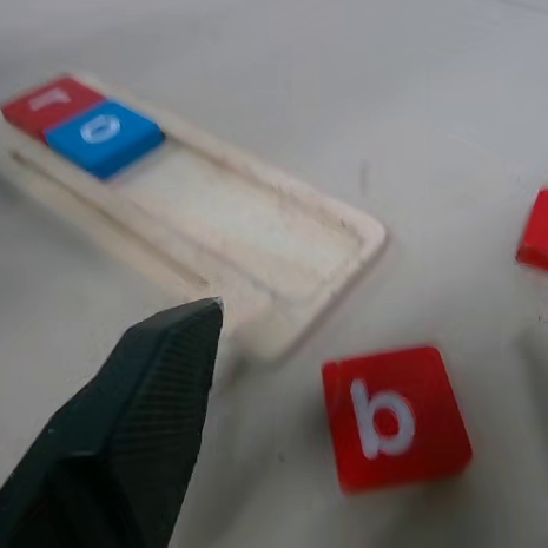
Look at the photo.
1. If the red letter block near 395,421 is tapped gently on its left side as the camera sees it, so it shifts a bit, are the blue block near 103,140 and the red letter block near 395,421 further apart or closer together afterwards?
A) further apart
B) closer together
A
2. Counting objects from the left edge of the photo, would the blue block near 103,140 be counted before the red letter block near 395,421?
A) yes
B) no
A
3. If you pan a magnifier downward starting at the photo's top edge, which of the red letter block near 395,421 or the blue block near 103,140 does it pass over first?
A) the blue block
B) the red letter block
A
